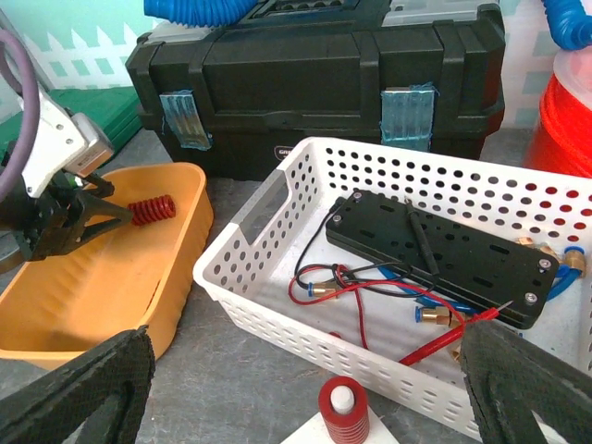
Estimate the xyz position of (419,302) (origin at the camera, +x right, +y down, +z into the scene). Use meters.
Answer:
(0.112, 0.072, 0.317)

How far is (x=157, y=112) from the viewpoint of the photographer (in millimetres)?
414

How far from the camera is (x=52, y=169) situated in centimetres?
28.5

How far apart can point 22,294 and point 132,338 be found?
0.341m

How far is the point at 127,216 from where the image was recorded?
38.4 cm

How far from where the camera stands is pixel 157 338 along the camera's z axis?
0.305 metres

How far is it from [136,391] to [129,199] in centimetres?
40.9

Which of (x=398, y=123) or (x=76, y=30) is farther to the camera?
(x=76, y=30)

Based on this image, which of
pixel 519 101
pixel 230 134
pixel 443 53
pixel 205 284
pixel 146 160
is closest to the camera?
pixel 205 284

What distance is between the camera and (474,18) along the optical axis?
0.299 metres

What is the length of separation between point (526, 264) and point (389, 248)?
0.369 feet

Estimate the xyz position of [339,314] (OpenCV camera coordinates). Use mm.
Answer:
(42, 85, 326)

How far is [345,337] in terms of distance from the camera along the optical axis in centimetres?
31.0

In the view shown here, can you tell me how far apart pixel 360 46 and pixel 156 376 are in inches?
13.42

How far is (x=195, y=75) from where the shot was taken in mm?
359

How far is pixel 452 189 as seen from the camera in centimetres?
34.5

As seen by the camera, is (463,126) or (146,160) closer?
(463,126)
